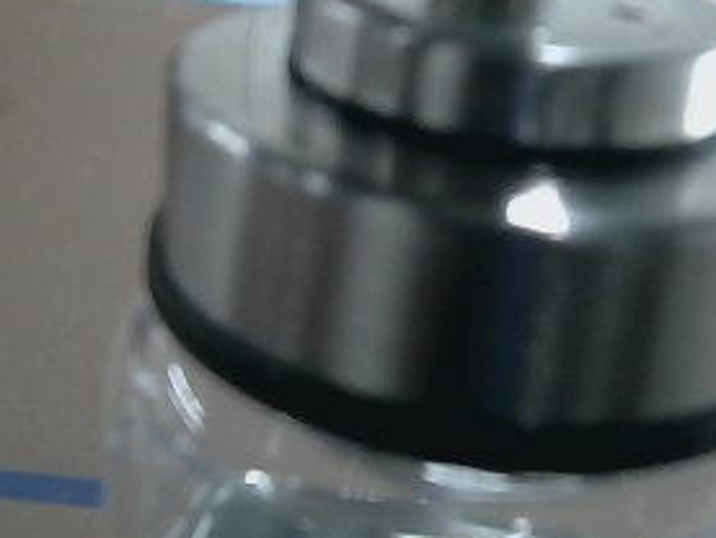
Query: Straight-line distance, the point at (96, 19) to the bottle at (474, 422)?
A) 8.1 in
B) 38.8 in
C) 17.7 in
Result: C
Query: Guess how far the bottle at (474, 422) is from the lens.
A) 8.1 in
B) 37.2 in
C) 17.3 in
D) 79.9 in
Result: A
Query: What's the straight distance from the point at (27, 461) over to the point at (254, 327)?
A) 6.8 in
B) 10.4 in
C) 3.0 in
D) 4.5 in
Result: D
Query: distance from the point at (205, 102) to the point at (321, 283)?
A) 4.0 in
B) 0.6 in
C) 2.2 in
D) 1.2 in
Result: C
Query: The point at (27, 461) is how far from the camera?
A) 26.0 in
B) 5.4 in
C) 11.9 in
D) 2.5 in
Result: C
Query: What's the distance between the point at (365, 376) and the point at (505, 254)?
A) 1.3 in
B) 0.5 in
C) 0.3 in
D) 0.8 in
Result: A
Query: What distance separates the point at (321, 283) from the camera?
A) 4.8 in
B) 8.0 in
Result: B
